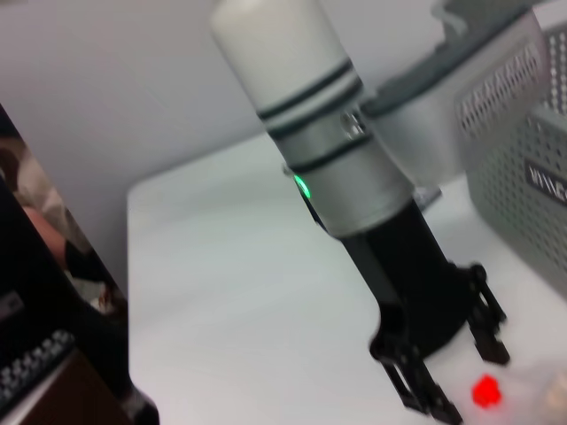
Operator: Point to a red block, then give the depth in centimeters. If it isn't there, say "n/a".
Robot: (485,390), 35.1 cm
